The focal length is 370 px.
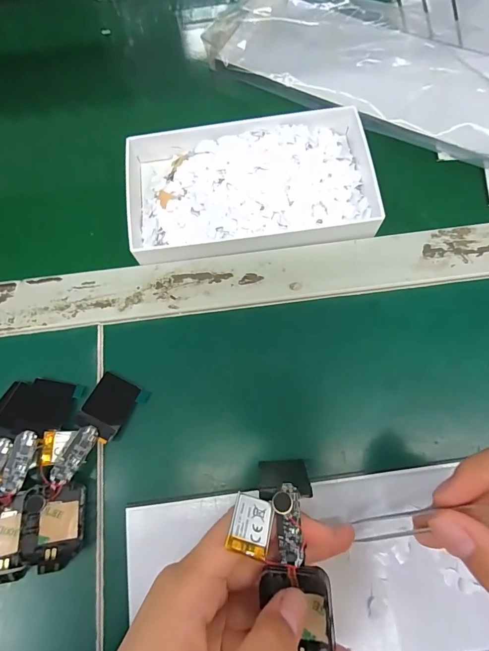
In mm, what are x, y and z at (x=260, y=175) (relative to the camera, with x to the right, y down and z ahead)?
(12, -111, 275)

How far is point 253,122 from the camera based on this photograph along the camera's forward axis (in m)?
0.282

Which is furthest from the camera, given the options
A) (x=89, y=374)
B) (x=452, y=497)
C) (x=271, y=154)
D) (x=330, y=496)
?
(x=271, y=154)

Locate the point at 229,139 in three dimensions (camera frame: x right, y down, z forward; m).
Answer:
(-0.011, -0.141, 0.281)

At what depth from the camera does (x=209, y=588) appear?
15.7 centimetres

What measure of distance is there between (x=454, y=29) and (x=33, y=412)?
1.504 ft

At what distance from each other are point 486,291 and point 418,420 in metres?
0.099

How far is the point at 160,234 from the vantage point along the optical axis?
27.1cm

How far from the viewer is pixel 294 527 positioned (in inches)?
6.94

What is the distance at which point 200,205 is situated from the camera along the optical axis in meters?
0.270

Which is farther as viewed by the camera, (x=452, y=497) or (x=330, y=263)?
(x=330, y=263)

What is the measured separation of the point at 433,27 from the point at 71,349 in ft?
1.352

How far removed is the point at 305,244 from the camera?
265 mm

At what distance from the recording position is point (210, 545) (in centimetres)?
16.7

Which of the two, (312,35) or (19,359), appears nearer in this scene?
(19,359)

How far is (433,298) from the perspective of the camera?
0.818ft

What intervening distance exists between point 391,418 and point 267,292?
0.388ft

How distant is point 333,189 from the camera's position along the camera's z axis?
0.270 metres

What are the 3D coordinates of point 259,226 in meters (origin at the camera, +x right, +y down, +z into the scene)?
(0.011, -0.072, 0.268)

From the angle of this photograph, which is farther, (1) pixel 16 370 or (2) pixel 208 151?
(2) pixel 208 151

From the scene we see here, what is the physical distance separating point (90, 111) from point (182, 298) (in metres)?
0.491

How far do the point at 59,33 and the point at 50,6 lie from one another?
1.27 inches

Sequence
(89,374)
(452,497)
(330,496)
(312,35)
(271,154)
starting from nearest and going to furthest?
(452,497) < (330,496) < (89,374) < (271,154) < (312,35)
